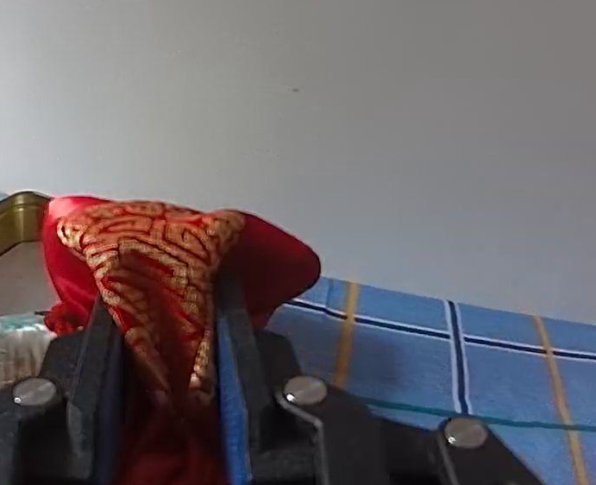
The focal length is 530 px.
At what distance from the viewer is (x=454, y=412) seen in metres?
0.30

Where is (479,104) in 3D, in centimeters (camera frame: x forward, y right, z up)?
(34.0, 12.8, 8.7)

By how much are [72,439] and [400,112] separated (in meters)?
0.32

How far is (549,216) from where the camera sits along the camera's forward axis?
0.37 meters

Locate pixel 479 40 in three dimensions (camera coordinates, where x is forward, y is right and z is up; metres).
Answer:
(0.321, 0.127, 0.126)

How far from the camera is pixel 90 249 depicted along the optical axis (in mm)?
104

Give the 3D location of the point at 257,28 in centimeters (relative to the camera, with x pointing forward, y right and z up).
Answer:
(33.5, -2.4, 14.3)

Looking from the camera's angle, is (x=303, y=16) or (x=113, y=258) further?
(x=303, y=16)

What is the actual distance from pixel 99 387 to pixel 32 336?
0.18 meters

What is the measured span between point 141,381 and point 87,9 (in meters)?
0.34

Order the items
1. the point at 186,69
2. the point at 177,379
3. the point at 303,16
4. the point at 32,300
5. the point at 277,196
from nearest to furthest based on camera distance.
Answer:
the point at 177,379 < the point at 32,300 < the point at 303,16 < the point at 186,69 < the point at 277,196

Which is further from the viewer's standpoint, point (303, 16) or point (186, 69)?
point (186, 69)

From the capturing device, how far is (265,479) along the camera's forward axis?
7.1cm

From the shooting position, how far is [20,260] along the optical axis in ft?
1.09

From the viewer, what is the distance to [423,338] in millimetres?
359

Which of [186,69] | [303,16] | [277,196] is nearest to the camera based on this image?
[303,16]

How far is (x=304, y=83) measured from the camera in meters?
0.35

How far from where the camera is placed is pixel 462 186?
1.205ft

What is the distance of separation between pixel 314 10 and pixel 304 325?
0.21m

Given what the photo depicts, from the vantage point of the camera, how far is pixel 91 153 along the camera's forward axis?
1.285 feet

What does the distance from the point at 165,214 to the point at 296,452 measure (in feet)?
0.21

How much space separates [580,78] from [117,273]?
344 millimetres
